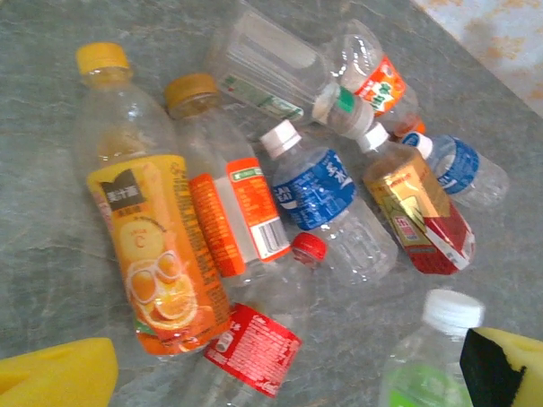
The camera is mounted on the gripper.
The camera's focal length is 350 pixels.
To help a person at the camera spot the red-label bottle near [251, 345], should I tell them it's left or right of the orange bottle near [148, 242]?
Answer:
right
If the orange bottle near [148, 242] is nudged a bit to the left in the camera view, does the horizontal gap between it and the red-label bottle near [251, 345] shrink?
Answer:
no
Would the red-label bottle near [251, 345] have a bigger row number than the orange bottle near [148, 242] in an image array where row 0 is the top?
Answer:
yes
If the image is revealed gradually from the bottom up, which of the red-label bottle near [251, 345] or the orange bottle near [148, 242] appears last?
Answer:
the orange bottle
